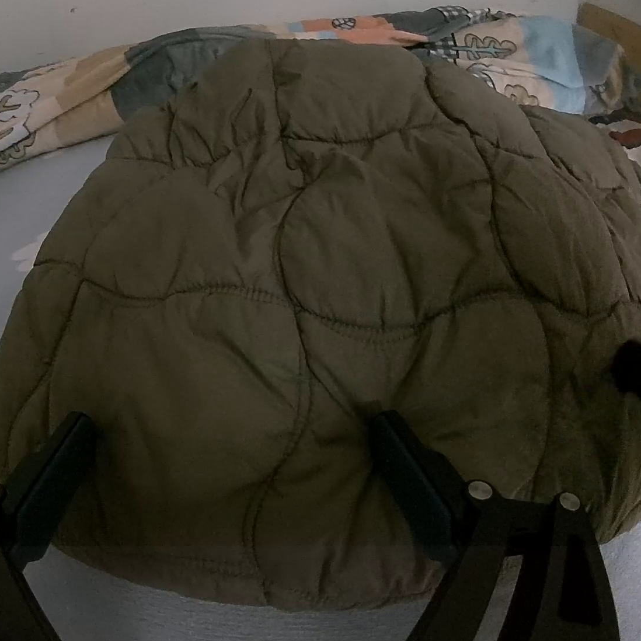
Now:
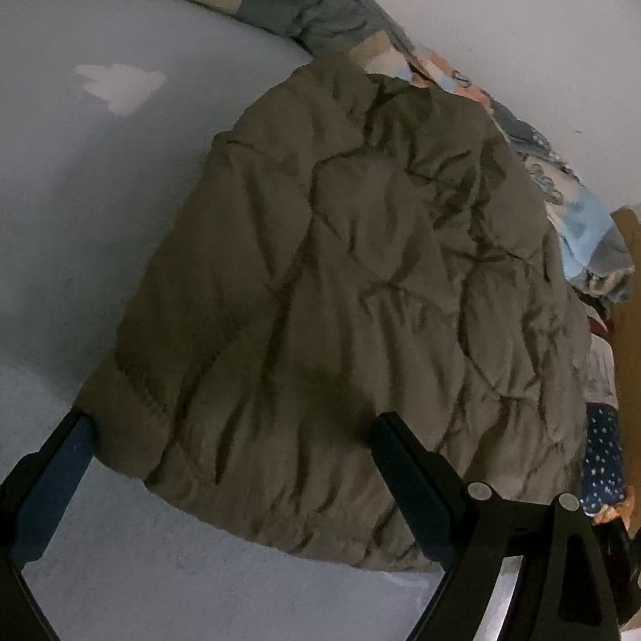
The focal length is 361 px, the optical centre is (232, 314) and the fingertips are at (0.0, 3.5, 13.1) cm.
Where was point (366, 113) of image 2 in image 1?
[166, 145]
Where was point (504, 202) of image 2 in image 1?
[314, 98]
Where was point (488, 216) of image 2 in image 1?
[303, 130]
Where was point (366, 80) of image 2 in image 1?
[157, 116]
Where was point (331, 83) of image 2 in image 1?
[129, 145]
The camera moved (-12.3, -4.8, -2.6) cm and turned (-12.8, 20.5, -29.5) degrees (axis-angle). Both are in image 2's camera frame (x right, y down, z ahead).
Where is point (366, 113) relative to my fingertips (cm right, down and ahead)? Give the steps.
Match in image 1: (166, 145)
Lens distortion: too large to triangulate
Depth ≈ 18.9 cm
Right of the camera ≈ 8.4 cm
Down from the camera ≈ -12.6 cm
From the fingertips = (right, down, depth) - fingertips = (8.4, -12.6, 18.9) - (0.0, 3.5, 13.1) = (8.4, -16.1, 5.8) cm
Between the fingers? no
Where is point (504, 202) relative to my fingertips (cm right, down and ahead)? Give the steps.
Match in image 1: (314, 98)
Lens distortion: too large to triangulate
Depth ≈ 17.2 cm
Right of the camera ≈ 17.3 cm
Down from the camera ≈ -7.1 cm
From the fingertips = (right, down, depth) - fingertips = (17.3, -7.1, 17.2) - (0.0, 3.5, 13.1) = (17.3, -10.6, 4.1) cm
Between the fingers? no
